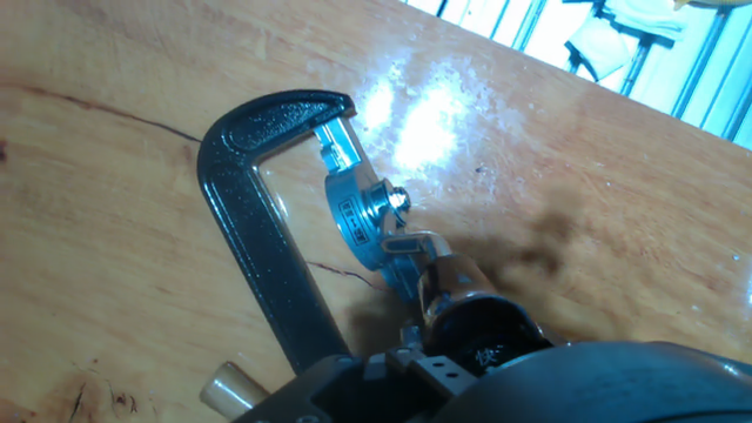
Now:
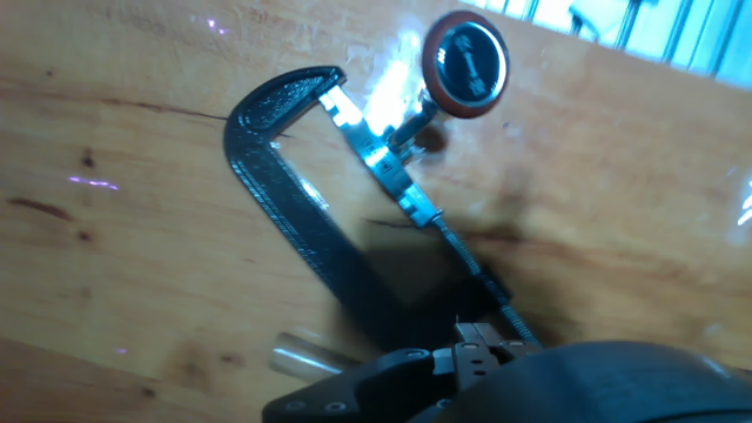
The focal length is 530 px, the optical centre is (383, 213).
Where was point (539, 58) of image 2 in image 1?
[526, 96]
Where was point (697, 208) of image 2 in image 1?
[695, 293]
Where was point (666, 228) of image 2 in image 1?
[657, 313]
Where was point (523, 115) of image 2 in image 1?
[500, 160]
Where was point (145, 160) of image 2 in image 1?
[62, 160]
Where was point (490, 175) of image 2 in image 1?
[455, 225]
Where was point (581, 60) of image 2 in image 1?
[574, 104]
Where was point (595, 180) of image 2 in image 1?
[577, 245]
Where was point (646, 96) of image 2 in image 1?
[647, 155]
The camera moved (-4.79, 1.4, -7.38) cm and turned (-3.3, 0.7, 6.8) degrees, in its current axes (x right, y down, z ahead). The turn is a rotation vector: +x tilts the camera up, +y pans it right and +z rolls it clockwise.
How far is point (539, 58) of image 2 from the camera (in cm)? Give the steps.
In image 1: (526, 96)
Lens distortion: small
With the camera's turn undone = (526, 96) rotated by (3.3, -0.7, -6.8) degrees = (504, 48)
Parallax in x = 504 - 539 = -35 px
Pixels from centre = 504 - 383 = 121 px
Depth = (focal length · move right - pixels from centre · move ahead) / parallax = (530 · (-4.79) - 121 · (-7.38)) / (-35) = (-2538.7 - (-892.98)) / (-35) = -1645.72 / (-35) = 47.0 cm
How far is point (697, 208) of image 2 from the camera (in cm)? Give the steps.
In image 1: (695, 293)
Lens distortion: small
With the camera's turn undone = (695, 293) rotated by (3.3, -0.7, -6.8) degrees = (690, 225)
Parallax in y = 225 - 208 = 17 px
Pixels from centre = 225 - 213 = 12 px
Depth = (focal length · move down - pixels from centre · move ahead) / parallax = (530 · 1.4 - 12 · (-7.38)) / 17 = (742 - (-88.56)) / 17 = 830.56 / 17 = 48.9 cm
